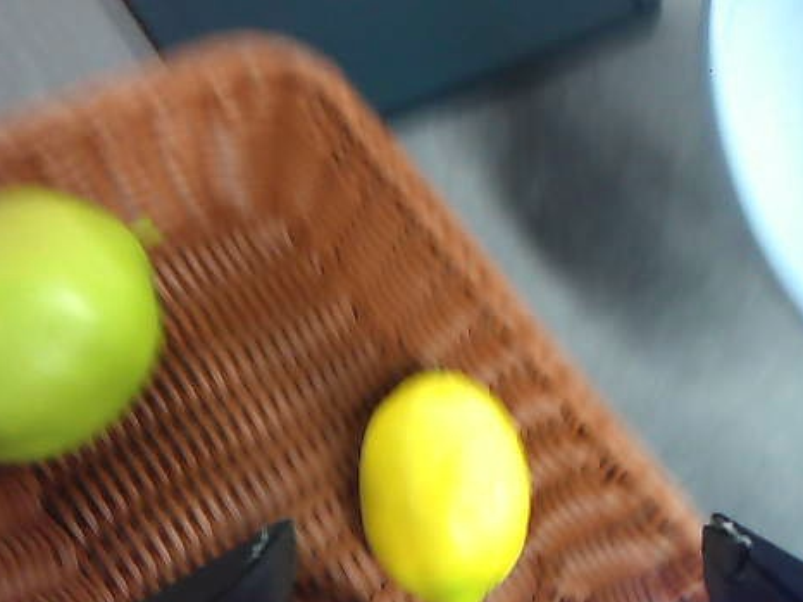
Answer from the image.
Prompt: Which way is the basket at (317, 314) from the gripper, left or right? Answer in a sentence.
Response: Relative to the end effector, the basket falls on the left.

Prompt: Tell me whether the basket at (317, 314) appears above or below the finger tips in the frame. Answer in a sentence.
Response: The basket at (317, 314) appears above the finger tips in the frame.

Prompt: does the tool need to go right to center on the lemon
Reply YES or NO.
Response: NO

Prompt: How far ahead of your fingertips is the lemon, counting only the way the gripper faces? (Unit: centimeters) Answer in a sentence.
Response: Counting only the direction the gripper points, the lemon is ahead of the jaw tips by 10 cm.

